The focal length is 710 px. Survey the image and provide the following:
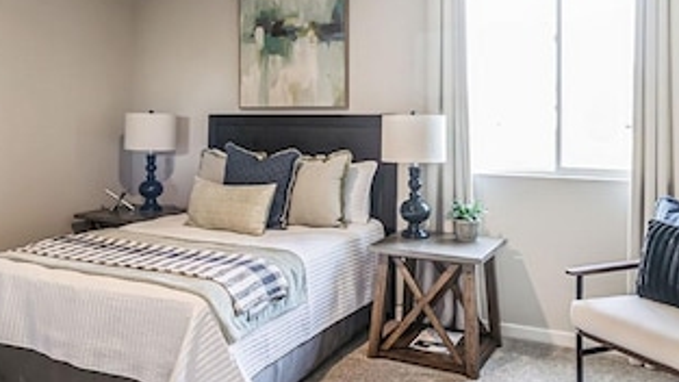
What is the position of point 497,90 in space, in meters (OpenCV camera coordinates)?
(0.92, -0.59, 4.14)

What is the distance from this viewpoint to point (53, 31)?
4.56 meters

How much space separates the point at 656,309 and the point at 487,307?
115 cm

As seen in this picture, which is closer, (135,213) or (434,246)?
(434,246)

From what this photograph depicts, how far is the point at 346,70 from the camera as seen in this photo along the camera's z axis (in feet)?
14.5

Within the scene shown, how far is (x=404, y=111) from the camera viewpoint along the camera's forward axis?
14.0 ft

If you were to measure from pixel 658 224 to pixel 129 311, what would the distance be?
7.40 feet

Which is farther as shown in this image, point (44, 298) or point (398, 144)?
point (398, 144)

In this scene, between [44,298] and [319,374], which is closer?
[44,298]

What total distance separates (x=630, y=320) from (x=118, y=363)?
6.63 ft

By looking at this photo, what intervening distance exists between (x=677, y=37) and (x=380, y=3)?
165cm

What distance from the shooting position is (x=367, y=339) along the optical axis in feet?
13.3

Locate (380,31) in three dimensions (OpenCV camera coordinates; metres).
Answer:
(0.25, -0.97, 4.30)

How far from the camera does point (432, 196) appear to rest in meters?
4.17

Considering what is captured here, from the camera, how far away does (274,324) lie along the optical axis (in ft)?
10.0

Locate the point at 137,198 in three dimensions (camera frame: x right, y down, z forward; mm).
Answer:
(-1499, 56, 5184)

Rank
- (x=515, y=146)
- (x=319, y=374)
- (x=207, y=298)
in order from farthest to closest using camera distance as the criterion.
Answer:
(x=515, y=146), (x=319, y=374), (x=207, y=298)

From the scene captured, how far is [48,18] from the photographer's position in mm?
4529

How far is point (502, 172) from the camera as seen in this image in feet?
13.4

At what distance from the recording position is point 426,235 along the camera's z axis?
396 cm

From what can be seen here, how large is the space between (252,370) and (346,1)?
244 cm

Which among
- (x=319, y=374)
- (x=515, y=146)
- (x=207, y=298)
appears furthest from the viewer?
(x=515, y=146)

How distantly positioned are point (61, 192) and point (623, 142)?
11.5ft
